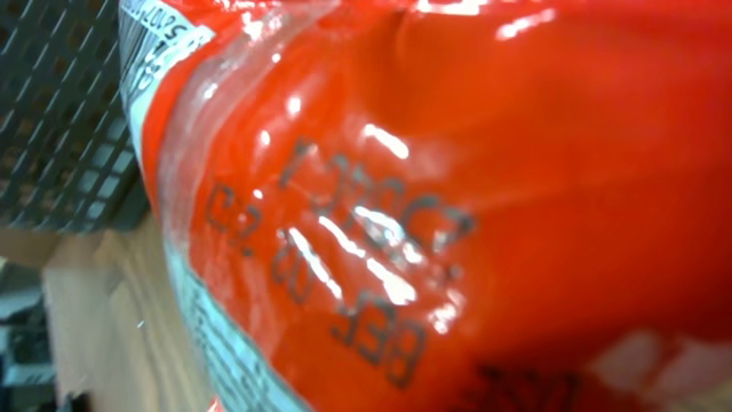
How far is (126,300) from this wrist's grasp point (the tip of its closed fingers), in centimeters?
44.4

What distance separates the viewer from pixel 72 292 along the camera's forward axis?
550mm

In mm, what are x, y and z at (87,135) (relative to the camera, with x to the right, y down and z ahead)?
(-303, -77, 405)

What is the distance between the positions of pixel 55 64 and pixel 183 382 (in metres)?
0.328

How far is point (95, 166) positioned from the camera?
0.425 meters

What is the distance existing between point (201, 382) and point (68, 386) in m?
0.296

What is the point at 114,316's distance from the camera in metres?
0.439

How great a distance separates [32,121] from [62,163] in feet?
0.166

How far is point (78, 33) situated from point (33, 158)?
0.137 m

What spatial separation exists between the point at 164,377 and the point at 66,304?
13.30 inches

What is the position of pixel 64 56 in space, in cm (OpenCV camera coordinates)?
(-29.3, -14.6, 36.1)

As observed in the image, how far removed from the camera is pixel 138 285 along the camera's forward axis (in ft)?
1.395

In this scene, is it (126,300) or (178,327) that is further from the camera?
(126,300)

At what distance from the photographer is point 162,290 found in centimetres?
38.8

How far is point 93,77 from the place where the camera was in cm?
38.4

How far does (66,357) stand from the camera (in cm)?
49.0

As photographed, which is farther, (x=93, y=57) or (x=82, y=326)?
(x=82, y=326)

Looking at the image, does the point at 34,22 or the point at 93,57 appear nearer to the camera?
the point at 34,22

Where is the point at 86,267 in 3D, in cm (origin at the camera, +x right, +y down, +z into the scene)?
(-41.4, 9.2, 55.1)

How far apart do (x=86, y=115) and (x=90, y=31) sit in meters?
0.086

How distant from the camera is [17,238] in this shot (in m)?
0.642

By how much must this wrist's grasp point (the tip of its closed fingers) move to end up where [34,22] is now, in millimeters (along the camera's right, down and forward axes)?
(-299, -202, 241)

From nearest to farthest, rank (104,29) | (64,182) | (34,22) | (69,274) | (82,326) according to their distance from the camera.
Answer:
(34,22)
(104,29)
(64,182)
(82,326)
(69,274)

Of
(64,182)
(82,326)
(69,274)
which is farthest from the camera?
(69,274)

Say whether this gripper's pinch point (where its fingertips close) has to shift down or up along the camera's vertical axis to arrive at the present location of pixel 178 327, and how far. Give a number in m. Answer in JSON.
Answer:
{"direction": "down", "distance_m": 0.081}

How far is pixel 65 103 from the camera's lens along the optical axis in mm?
379
